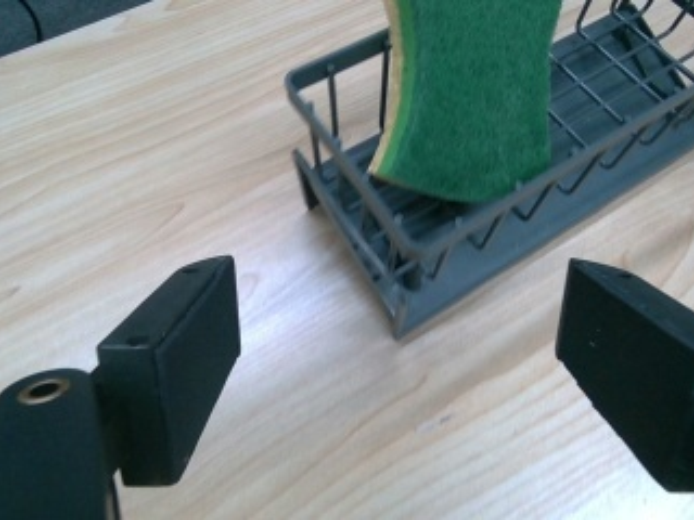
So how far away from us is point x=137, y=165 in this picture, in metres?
Around 0.289 metres.
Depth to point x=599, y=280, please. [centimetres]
It's about 8.7 centimetres away.
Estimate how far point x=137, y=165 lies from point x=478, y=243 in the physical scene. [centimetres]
I get 20.7 centimetres.
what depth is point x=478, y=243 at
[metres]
The depth is 0.242 metres.
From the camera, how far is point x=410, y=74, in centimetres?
It's roughly 17.3 centimetres from the lens.
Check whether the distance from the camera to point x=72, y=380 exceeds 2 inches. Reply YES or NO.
YES
